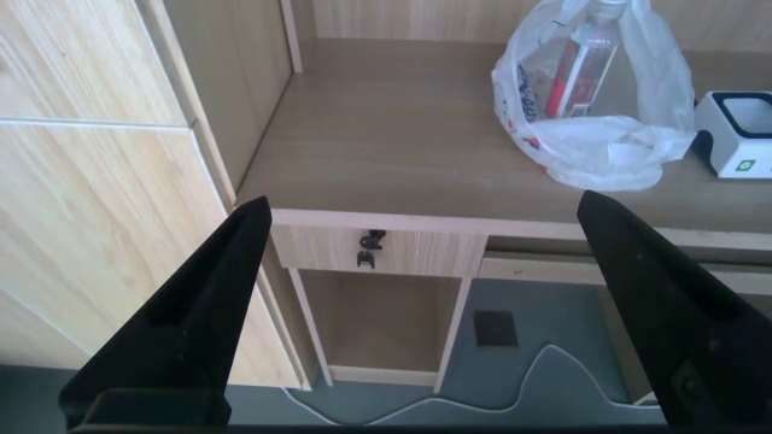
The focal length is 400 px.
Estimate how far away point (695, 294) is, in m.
0.084
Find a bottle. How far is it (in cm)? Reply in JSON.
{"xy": [596, 36], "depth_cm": 45.1}
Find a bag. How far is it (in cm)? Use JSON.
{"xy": [601, 152], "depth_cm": 45.1}
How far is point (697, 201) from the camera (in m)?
0.496
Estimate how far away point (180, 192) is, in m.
0.439
